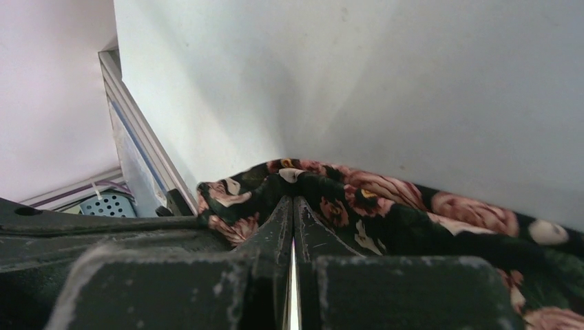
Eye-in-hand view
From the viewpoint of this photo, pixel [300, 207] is 12.0 cm away.
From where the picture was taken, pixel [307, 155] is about 14.0 cm away.
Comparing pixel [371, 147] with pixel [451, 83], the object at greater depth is pixel [371, 147].
